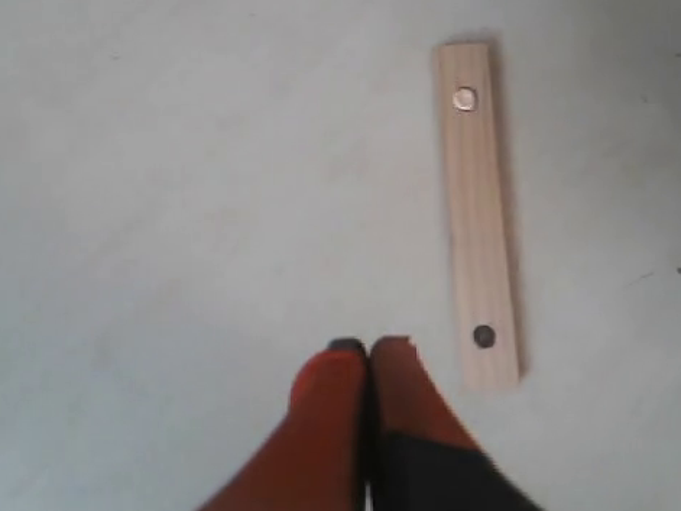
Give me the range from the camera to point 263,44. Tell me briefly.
Roughly 9.0 in.
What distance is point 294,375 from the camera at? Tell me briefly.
Approximately 8.9 in.
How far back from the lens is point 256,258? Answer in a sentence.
Point 256,258 sits about 8.9 in away.
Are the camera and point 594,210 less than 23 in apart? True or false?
True
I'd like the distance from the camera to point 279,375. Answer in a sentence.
It's 8.9 in away.
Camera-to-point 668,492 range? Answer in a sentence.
I'd estimate 9.1 in.
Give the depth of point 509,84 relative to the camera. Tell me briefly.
Roughly 9.2 in.
